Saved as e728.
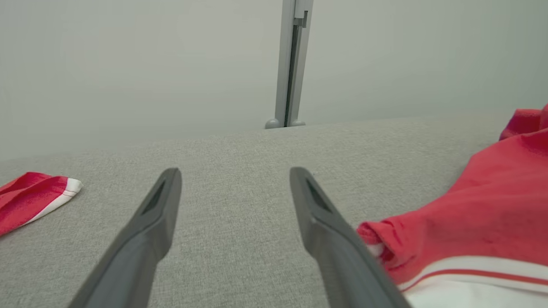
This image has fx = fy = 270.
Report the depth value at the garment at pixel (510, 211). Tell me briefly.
18.6 centimeters.
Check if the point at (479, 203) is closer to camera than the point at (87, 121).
yes
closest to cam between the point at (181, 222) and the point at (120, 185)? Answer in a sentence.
The nearer one is the point at (181, 222).
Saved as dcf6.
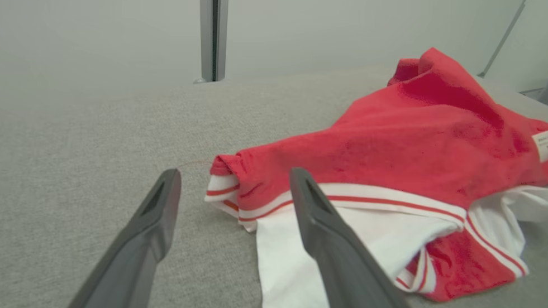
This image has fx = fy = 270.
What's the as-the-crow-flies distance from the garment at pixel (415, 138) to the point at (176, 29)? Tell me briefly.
59.6 centimeters
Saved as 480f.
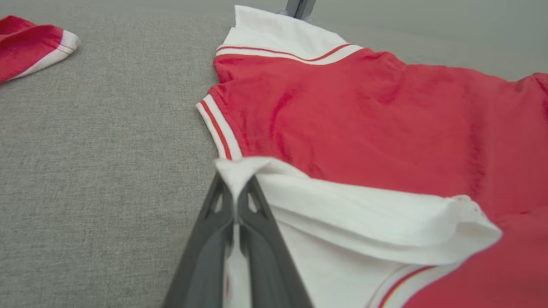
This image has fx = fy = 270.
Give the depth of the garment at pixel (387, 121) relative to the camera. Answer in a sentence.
It's 24.1 centimeters away.
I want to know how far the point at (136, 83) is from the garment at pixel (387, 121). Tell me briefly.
Straight line: 20.9 centimeters.
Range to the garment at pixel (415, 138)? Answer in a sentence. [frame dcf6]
Its depth is about 21.6 centimeters.
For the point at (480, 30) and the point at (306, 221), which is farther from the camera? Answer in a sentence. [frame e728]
The point at (480, 30) sits farther back.
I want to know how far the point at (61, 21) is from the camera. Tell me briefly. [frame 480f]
Maybe 24.5 centimeters.
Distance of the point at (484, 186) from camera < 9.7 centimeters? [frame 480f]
no
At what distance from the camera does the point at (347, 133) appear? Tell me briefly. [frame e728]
41.4 centimeters from the camera.
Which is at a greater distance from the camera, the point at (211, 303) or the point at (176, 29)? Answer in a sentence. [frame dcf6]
My answer is the point at (176, 29).
